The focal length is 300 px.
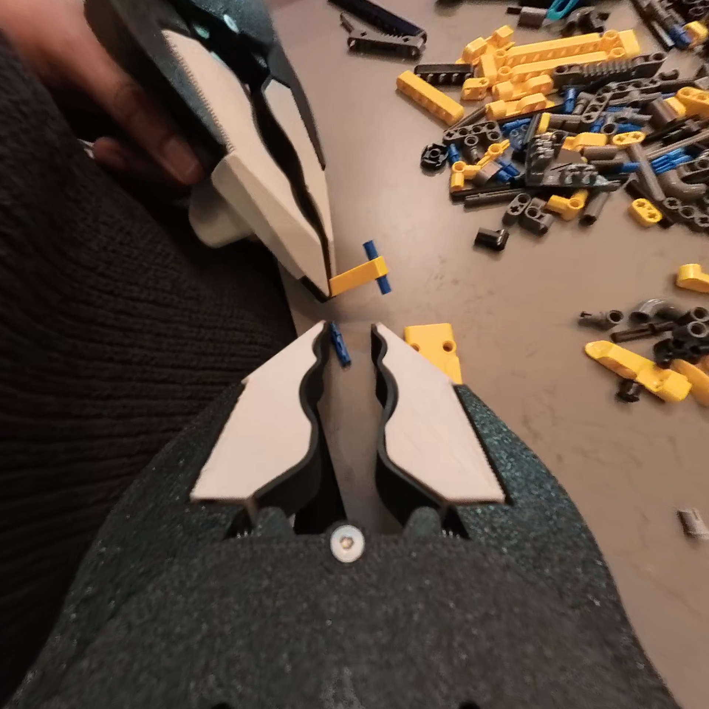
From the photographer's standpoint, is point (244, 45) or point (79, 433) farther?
point (244, 45)

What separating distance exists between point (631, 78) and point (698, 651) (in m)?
0.280

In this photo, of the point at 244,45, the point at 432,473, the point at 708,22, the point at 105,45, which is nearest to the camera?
the point at 432,473

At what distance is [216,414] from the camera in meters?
0.083

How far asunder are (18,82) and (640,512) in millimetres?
259

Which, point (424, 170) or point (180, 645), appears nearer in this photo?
point (180, 645)

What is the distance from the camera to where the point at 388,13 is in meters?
0.216

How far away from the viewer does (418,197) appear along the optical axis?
178 millimetres

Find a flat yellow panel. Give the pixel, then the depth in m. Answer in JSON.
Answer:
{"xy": [437, 345], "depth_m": 0.143}

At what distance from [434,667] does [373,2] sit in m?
0.371

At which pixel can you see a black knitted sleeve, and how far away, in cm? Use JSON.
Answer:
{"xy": [115, 345], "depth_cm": 9.5}

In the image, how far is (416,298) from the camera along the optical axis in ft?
0.523

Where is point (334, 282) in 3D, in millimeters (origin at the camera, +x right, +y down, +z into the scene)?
(-9, -34, 139)

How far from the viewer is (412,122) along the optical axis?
195 millimetres

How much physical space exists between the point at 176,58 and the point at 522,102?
7.35 inches

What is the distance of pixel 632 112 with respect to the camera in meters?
0.167

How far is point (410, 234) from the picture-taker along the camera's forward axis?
6.73 inches

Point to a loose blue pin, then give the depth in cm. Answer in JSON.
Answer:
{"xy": [339, 348], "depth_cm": 15.3}

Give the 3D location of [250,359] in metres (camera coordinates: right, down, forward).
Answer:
(-0.048, 0.002, 0.139)

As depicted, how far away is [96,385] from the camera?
0.088m
